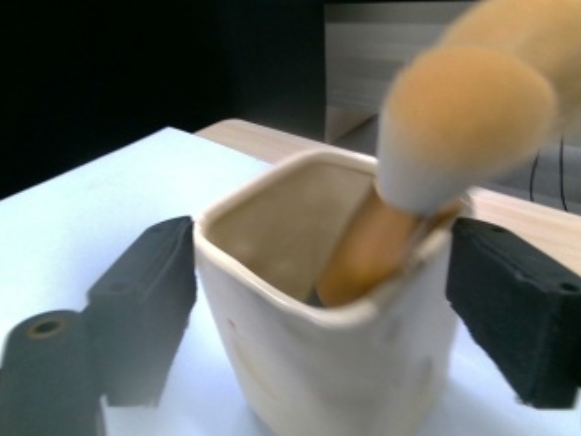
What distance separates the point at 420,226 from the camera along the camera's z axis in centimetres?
10.7

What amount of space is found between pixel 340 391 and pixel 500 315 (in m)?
0.058

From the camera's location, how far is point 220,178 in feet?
1.296

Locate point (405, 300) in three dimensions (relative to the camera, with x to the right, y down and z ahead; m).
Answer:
(0.031, 0.022, 0.108)

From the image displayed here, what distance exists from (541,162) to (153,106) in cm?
118.4

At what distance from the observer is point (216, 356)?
0.731ft

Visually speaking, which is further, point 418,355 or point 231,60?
point 231,60

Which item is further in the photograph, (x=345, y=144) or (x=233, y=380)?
(x=345, y=144)

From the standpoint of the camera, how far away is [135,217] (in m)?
0.359

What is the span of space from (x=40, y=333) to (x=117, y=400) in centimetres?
2.0

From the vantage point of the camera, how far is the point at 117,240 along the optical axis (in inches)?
13.01

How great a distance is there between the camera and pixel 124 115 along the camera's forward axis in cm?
92.1

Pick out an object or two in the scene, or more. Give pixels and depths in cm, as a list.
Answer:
- brush (472, 118): 8.3 cm
- cup (311, 364): 11.4 cm

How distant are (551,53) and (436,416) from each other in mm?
157

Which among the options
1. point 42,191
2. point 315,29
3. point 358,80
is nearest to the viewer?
point 42,191

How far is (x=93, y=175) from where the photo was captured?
0.446m

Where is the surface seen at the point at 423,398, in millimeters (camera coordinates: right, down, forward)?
(54, 73, 160)

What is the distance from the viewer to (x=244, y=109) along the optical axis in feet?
3.506
